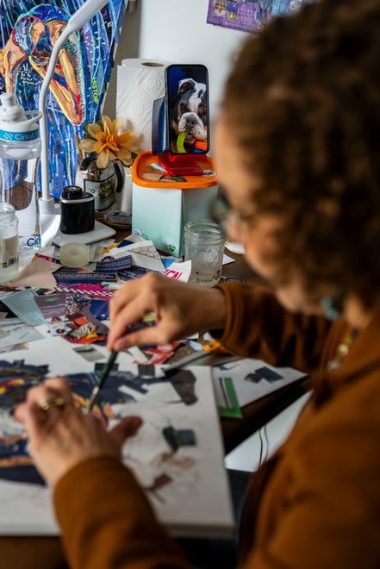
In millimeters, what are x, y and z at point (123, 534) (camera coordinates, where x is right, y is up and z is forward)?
(-60, -226, 540)

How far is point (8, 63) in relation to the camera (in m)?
1.44

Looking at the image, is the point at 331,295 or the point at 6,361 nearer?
the point at 331,295

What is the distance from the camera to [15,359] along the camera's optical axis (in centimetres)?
86

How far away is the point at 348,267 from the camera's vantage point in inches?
21.0

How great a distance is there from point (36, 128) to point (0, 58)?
0.38m

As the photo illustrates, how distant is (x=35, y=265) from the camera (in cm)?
118

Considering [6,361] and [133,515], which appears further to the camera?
[6,361]

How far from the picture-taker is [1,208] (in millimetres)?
1134

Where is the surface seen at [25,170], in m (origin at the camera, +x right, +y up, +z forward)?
(-0.36, 0.25, 1.29)

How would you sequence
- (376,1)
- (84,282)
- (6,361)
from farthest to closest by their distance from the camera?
(84,282), (6,361), (376,1)

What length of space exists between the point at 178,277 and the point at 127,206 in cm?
35

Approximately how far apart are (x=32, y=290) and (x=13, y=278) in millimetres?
58

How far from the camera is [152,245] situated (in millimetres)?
1288

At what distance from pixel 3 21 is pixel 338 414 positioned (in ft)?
4.18

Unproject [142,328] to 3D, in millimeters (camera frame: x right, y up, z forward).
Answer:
(-75, -69, 949)

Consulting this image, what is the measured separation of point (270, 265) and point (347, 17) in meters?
0.23

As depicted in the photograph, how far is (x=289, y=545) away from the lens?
50 cm

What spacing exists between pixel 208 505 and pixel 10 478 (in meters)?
0.22

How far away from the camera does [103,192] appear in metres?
1.40

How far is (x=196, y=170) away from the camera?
131 cm

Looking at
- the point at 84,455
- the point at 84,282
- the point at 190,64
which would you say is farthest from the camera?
the point at 190,64

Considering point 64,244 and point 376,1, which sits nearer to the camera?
point 376,1
